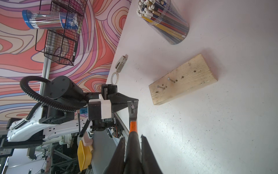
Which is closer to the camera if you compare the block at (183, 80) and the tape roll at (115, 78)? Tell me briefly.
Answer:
Should be the block.
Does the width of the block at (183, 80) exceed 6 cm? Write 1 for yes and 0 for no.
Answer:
1
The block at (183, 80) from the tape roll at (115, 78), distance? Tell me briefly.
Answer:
That's roughly 47.3 cm.
